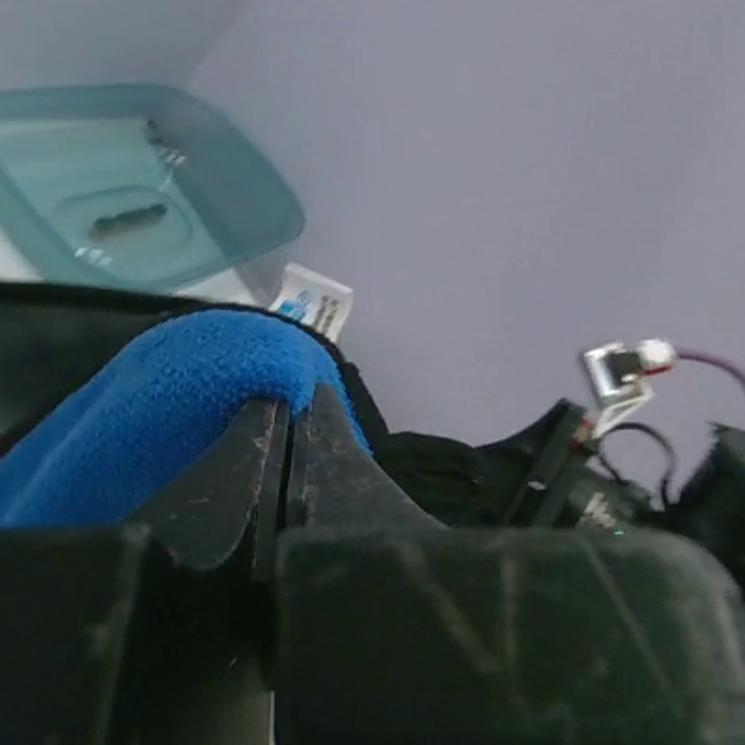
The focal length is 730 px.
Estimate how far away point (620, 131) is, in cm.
68.3
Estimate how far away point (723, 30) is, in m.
0.622
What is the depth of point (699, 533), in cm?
40.0
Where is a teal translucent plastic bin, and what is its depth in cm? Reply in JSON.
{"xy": [256, 182], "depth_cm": 88.3}
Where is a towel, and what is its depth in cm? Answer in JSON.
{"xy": [163, 406], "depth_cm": 12.9}
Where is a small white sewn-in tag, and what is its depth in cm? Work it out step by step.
Position in the image: (312, 303)
Endpoints: (281, 287), (346, 317)
Size in the image = sqrt((346 - 281)**2 + (317 - 287)**2) = 72 px
Actual size ~ 8.7 cm
Depth = focal length * actual size / size in the image = 730 * 8.7 / 72 = 88.2 cm
